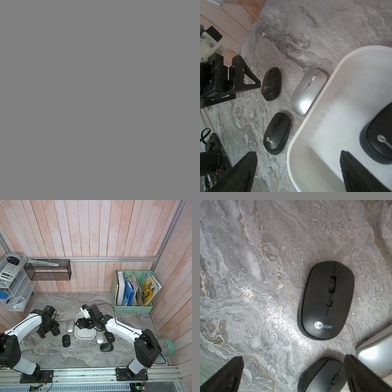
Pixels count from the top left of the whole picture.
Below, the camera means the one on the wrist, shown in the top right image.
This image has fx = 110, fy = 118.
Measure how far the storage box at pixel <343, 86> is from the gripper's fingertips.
180 millimeters.
